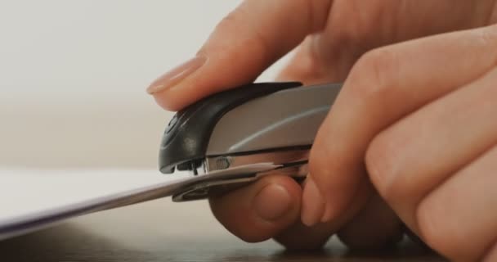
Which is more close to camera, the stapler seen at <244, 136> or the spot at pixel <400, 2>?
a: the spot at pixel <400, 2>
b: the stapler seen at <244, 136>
b
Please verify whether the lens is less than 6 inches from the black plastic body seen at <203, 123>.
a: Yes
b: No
b
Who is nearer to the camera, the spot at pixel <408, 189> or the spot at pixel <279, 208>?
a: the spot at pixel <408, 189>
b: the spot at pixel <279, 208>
a
